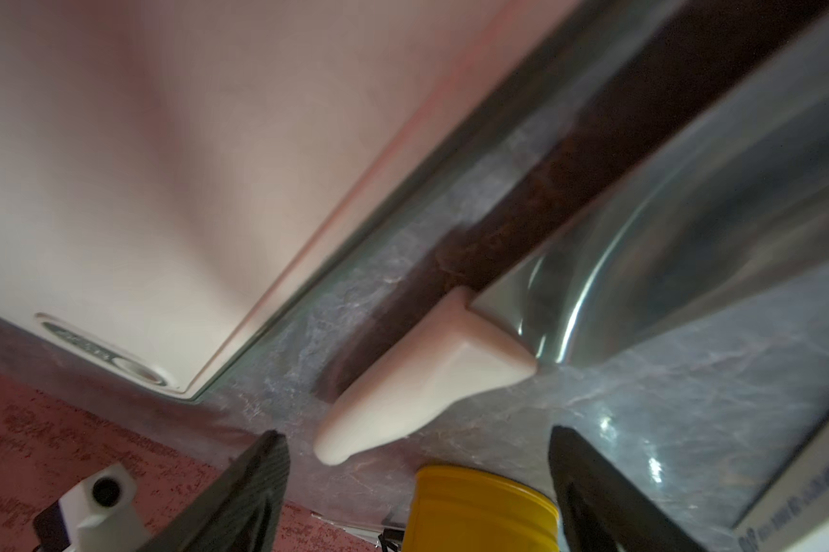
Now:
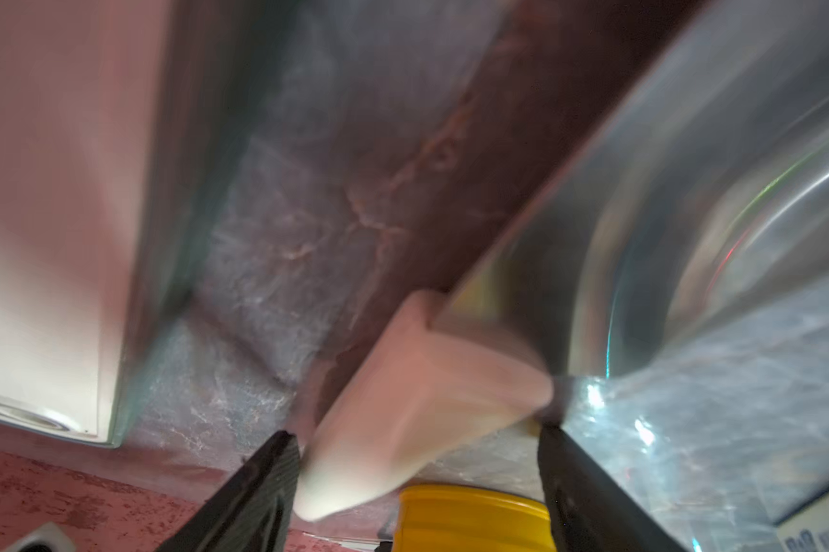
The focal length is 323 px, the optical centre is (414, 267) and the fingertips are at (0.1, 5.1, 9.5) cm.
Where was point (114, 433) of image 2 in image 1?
[205, 391]
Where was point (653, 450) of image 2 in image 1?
[625, 446]
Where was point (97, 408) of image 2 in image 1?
[203, 369]
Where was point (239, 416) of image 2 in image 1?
[303, 388]
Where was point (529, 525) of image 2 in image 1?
[526, 507]
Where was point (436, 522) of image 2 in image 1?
[448, 495]
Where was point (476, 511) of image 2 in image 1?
[482, 490]
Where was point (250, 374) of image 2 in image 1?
[328, 355]
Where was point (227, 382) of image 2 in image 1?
[307, 359]
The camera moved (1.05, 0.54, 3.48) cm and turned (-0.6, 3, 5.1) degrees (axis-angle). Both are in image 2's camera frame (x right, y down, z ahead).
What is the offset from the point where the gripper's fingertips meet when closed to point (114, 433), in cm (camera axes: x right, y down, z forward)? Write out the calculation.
In image 1: (205, 391)
Lens distortion: small
With the camera's turn undone = (205, 391) rotated by (0.6, -3, -5.1) degrees = (193, 411)
Shift in x = 193 − 114 = 79 px
Pixels from centre = 193 − 414 = -221 px
Depth = (focal length × move right − pixels from centre × move ahead) ÷ shift = (323 × 1.05 − (-221) × 3.48) ÷ 79 = (339.15 − (-769.08)) ÷ 79 = 1108.23 ÷ 79 = 14.0 cm
Right of the camera ≈ -13.0 cm
Down from the camera ≈ 6.8 cm
From the fingertips = (right, down, depth) − fingertips = (-13.0, 6.8, 14.0) − (0.1, 5.1, 9.5) = (-13.1, 1.7, 4.5) cm
Would the fingertips close on that exact spot? no
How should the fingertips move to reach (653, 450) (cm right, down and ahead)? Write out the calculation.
In image 1: (625, 446)
Lens distortion: small
With the camera's turn undone = (625, 446) rotated by (0.6, -3, -5.1) degrees = (615, 418)
Shift in x = 615 − 653 = -38 px
Pixels from centre = 615 − 414 = 201 px
Depth = (focal length × move right − pixels from centre × move ahead) ÷ shift = (323 × 1.05 − 201 × 3.48) ÷ (-38) = (339.15 − 699.48) ÷ (-38) = -360.33 ÷ (-38) = 9.5 cm
Right of the camera ≈ 7.0 cm
Down from the camera ≈ 5.0 cm
From the fingertips = (right, down, depth) − fingertips = (7.0, 5.0, 9.5) − (0.1, 5.1, 9.5) = (6.9, -0.1, 0.0) cm
Would the fingertips close on that exact spot? no
